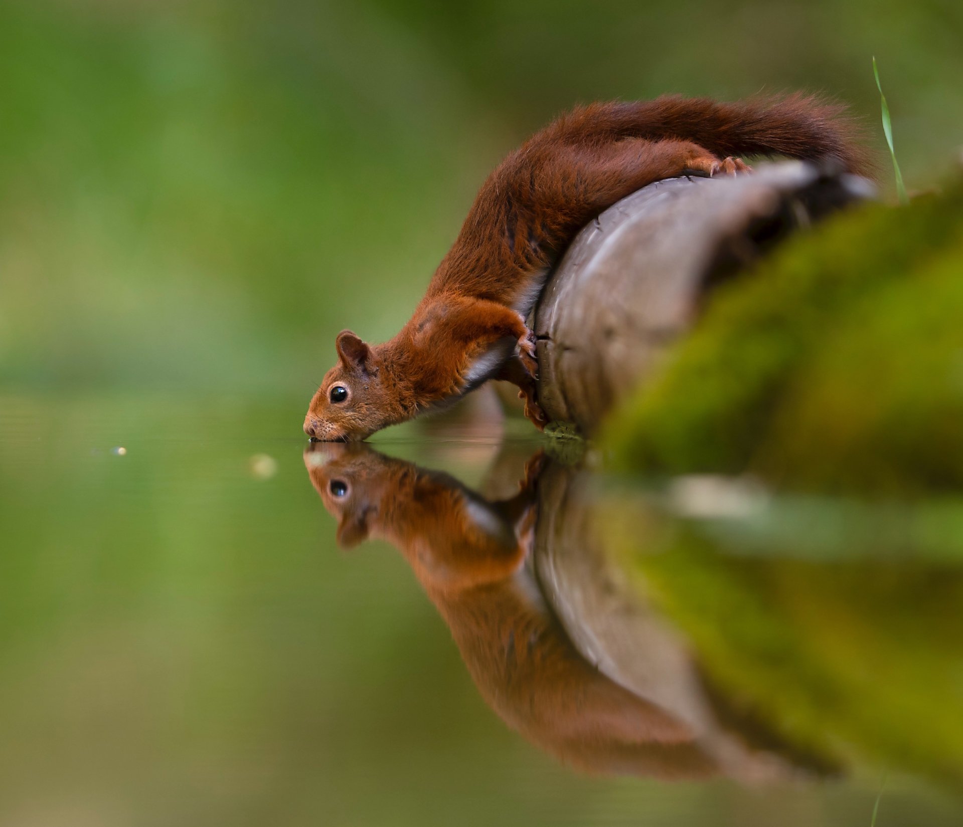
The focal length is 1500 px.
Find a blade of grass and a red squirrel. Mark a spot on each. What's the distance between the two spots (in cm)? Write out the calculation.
Blade of grass: at (890, 136), depth ≈ 72.7 cm
Red squirrel: at (539, 233), depth ≈ 87.8 cm
Gap in the image plane ≈ 16.7 cm
Depth gap = 87.8 - 72.7 = 15.1 cm
Straight-line distance = √(gap in the image plane² + depth gap²) = √(16.7² + 15.1²) = 22.5 cm
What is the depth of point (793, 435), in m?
0.565
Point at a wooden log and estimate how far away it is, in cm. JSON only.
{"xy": [662, 274], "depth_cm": 67.2}
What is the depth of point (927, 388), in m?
0.532
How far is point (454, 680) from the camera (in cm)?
44.3
